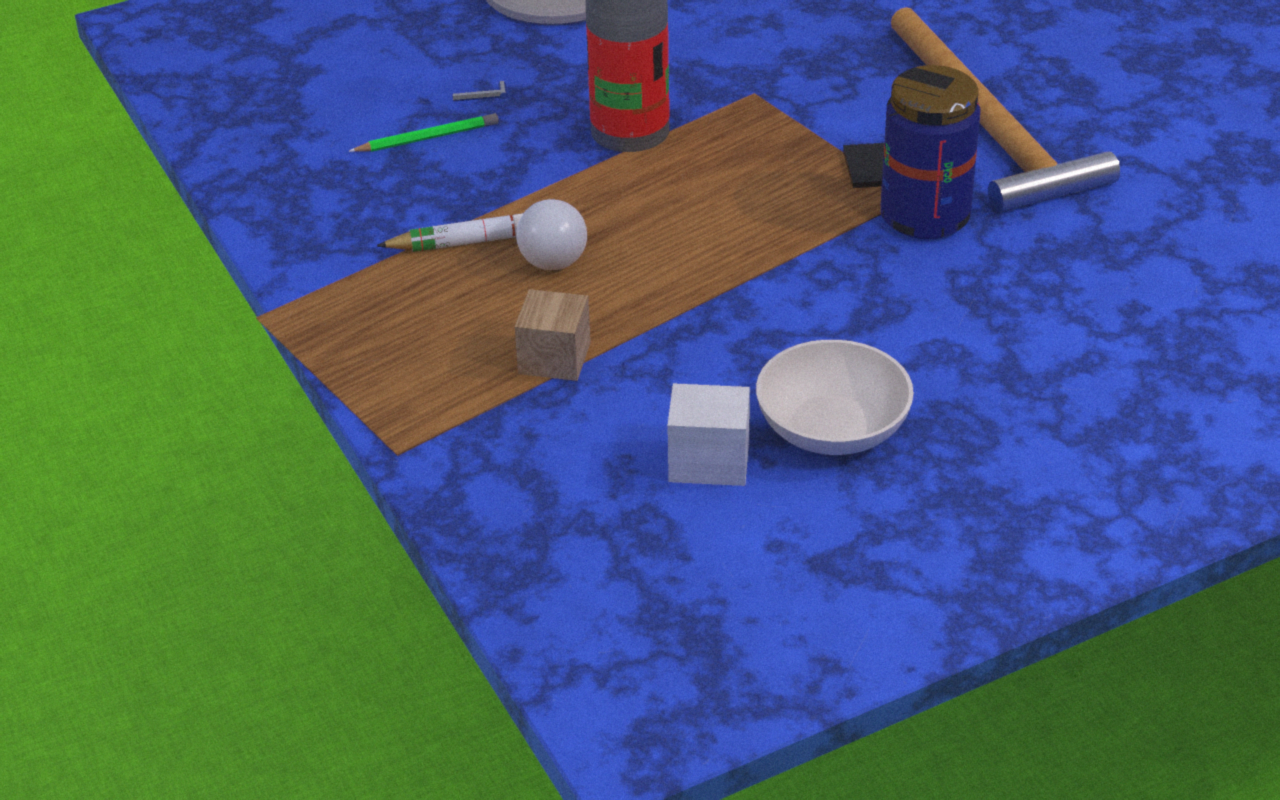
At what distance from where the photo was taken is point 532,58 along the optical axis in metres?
2.029

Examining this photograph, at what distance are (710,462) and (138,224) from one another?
155.6 cm

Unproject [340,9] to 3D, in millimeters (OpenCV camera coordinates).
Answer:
(-285, -372, 2103)

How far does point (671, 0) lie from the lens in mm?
2102

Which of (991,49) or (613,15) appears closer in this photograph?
(613,15)

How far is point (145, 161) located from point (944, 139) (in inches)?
63.14

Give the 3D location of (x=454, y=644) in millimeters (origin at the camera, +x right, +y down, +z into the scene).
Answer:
(-197, 260, 2344)

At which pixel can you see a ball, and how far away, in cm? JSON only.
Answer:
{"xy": [551, 234], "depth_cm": 174.4}

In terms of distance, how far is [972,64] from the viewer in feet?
6.581

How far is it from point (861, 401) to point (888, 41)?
1.694 ft

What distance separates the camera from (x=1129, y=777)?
218.9 cm

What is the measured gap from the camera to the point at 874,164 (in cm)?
187.7

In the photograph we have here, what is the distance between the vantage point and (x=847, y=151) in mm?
1892

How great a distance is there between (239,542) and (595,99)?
82.2cm

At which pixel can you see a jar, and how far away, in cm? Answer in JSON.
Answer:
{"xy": [930, 151], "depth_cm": 174.1}

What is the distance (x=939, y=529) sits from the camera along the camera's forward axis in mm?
1550

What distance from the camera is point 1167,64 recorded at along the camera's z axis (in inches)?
78.70

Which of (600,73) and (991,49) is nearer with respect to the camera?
(600,73)

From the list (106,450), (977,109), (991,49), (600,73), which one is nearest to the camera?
(977,109)
